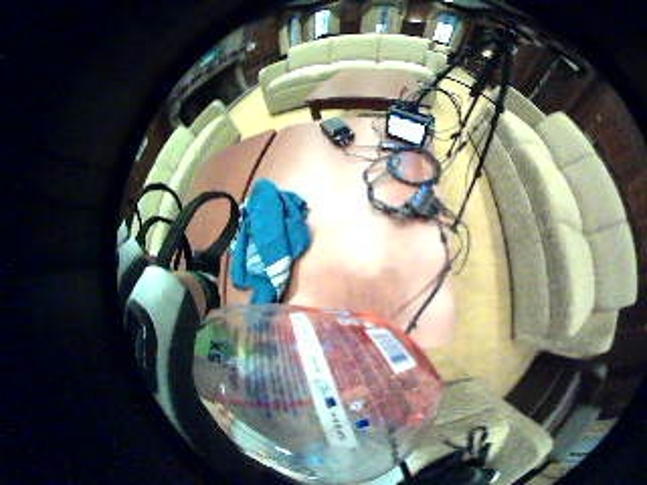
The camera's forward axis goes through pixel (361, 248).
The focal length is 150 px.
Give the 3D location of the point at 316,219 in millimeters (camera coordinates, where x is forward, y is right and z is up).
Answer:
(371, -113, 72)

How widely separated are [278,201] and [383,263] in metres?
0.280

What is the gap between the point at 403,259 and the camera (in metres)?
0.348

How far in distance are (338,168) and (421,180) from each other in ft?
0.777

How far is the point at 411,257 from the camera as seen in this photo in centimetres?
34.8

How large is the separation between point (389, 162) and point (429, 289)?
357mm

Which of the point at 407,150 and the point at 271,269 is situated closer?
the point at 271,269

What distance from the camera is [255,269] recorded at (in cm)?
29.5

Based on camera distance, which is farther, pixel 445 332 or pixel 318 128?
pixel 318 128

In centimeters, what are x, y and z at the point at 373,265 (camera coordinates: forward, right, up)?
(34.8, 2.5, -4.1)

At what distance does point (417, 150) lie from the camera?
410 millimetres

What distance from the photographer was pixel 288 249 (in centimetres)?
31.8

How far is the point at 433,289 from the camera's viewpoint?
0.325 metres

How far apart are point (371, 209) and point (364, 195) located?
4.3 centimetres

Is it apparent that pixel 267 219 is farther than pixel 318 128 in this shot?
No

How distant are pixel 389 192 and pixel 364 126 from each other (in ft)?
0.983

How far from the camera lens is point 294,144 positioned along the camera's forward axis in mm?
433

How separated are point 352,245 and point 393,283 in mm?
128

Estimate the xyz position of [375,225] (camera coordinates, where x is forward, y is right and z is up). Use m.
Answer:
(0.363, 0.031, 0.054)

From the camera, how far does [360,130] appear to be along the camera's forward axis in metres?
0.440

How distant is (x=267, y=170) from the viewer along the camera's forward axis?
1.368 feet
